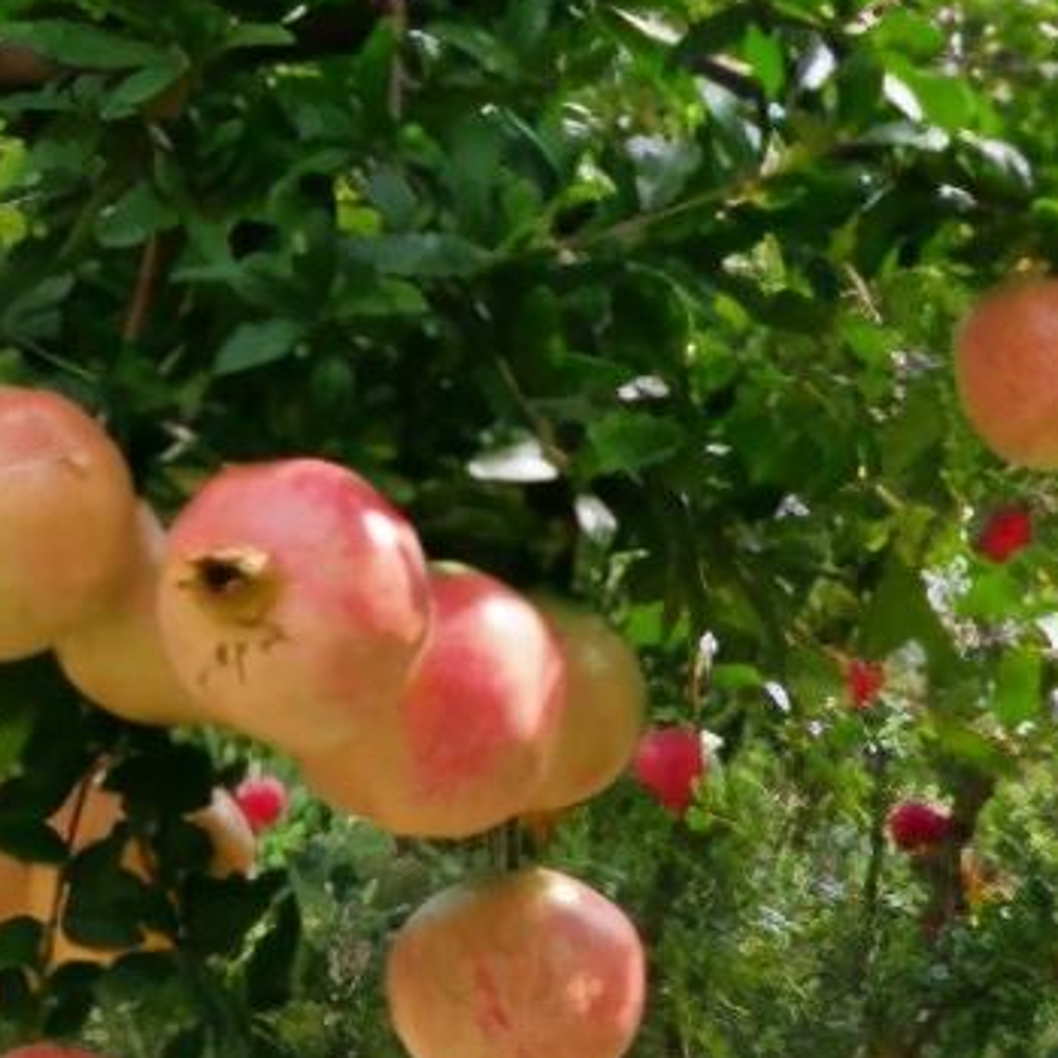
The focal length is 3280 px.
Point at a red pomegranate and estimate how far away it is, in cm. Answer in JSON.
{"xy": [516, 986], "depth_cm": 111.2}
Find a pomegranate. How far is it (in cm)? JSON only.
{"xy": [295, 604], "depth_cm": 86.7}
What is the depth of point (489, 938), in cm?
112.1
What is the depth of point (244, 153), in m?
1.086
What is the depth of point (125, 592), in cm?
97.1
